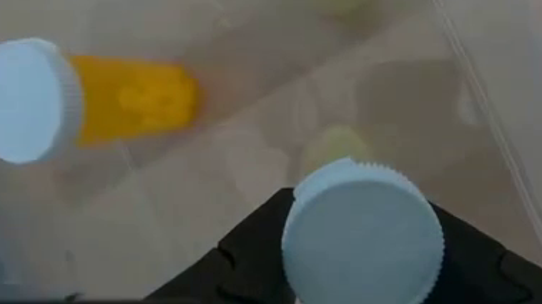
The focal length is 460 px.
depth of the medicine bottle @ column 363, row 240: 2.8 in
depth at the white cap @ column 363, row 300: 2.8 in
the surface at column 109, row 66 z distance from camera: 4.5 in
